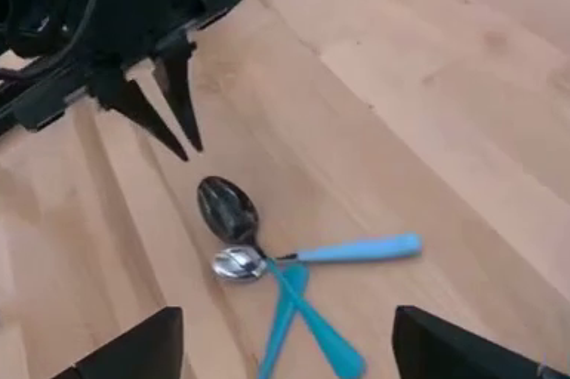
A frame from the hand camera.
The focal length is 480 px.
Operator: In a horizontally flipped copy of this photo, which side of the blue handle seen at column 397, row 246 would the long light-blue handle seen at column 295, row 271 be on: left or right?
Robot: right
Operator: Measuring each object's horizontal distance from the right edge of the image, which is closer, the long light-blue handle seen at column 295, row 271 or the blue handle seen at column 397, row 246?
Robot: the blue handle
